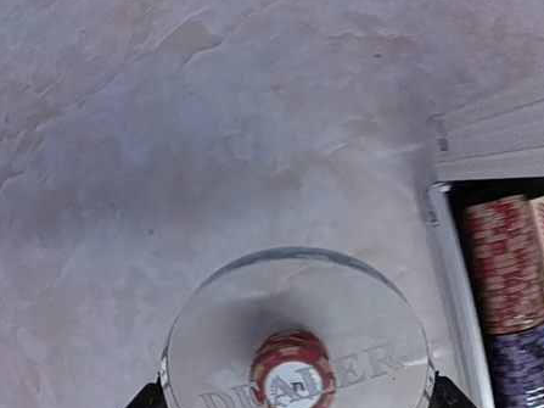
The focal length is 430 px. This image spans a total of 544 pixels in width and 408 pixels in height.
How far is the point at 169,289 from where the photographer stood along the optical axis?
23.3 cm

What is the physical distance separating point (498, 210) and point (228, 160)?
5.86 inches

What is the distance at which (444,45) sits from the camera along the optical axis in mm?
251

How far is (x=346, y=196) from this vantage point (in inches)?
9.37

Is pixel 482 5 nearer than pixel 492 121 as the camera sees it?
No

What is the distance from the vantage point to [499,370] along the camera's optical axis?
0.19m

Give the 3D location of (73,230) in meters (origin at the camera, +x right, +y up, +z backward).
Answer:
(-0.118, -0.016, -0.238)

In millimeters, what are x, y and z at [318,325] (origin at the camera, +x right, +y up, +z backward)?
(10, -27, -92)

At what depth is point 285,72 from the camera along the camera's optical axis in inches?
9.82

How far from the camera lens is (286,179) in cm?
24.0

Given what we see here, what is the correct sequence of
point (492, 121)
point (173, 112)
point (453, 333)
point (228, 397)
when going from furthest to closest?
point (173, 112)
point (453, 333)
point (492, 121)
point (228, 397)

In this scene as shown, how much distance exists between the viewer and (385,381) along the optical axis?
0.288ft

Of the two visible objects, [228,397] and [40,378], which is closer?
[228,397]

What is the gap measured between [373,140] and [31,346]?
0.24 metres

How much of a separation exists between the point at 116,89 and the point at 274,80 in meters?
0.10

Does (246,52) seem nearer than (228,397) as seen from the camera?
No

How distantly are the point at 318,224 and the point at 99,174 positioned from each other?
0.433 feet

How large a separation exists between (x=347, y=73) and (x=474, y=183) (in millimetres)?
100

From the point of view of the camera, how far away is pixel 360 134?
24.3cm

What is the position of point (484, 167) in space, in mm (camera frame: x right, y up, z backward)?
(94, 16, -174)

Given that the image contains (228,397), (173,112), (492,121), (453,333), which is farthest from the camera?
(173,112)

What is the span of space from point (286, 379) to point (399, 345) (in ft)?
0.09

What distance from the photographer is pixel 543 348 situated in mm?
181
